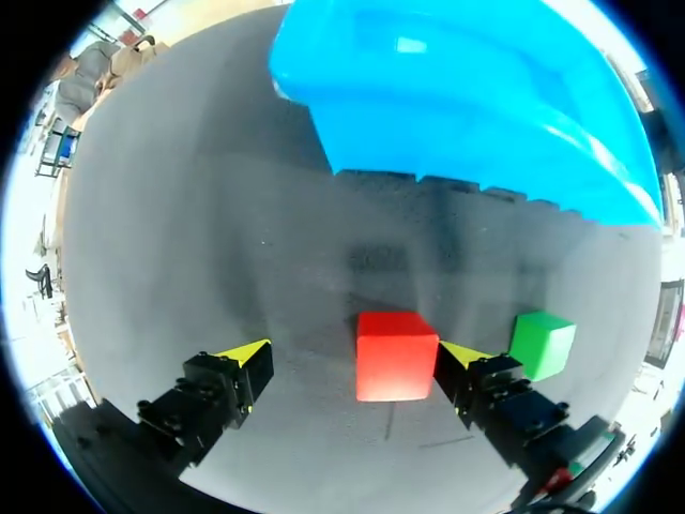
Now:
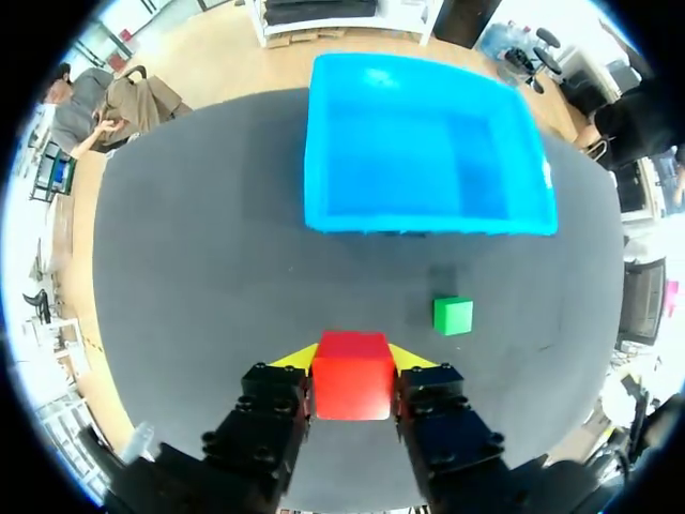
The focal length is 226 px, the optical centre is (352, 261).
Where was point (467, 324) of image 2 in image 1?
[561, 362]
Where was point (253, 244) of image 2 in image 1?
[205, 200]
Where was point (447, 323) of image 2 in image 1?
[540, 363]
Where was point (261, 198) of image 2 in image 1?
[230, 124]
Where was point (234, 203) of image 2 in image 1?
[191, 138]
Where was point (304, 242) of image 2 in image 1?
[293, 194]
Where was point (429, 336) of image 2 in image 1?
hidden
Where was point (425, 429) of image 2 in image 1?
on the gripper
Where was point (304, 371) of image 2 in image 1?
on the gripper
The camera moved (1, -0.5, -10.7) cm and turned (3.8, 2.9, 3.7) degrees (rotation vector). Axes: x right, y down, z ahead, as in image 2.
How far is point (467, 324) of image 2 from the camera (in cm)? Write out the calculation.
In image 1: (561, 362)
Lens distortion: too large to triangulate
Depth by eye ≈ 18.5 cm
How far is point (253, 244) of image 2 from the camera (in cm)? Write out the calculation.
In image 1: (205, 200)
Lens distortion: too large to triangulate
Depth by eye ≈ 20.7 cm
